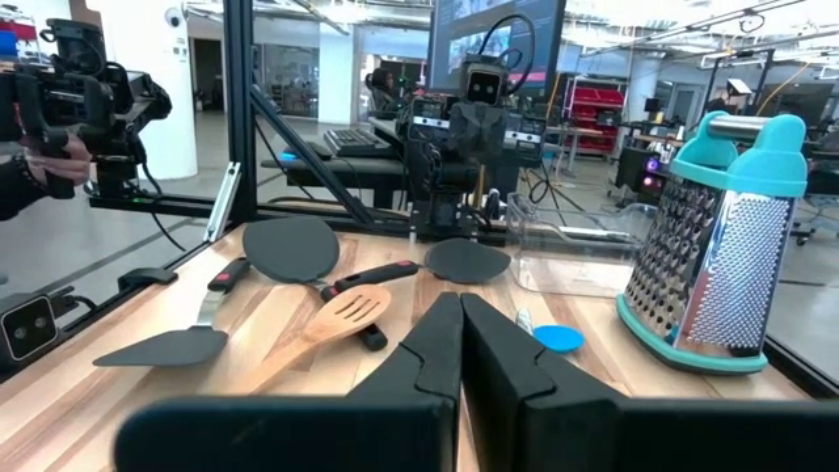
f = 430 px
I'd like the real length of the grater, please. 0.262m
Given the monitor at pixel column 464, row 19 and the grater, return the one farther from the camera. the monitor
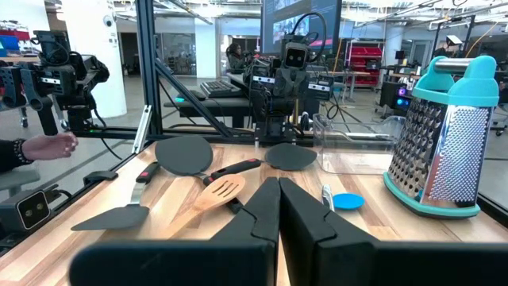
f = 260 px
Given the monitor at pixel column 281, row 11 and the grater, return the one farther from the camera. the monitor
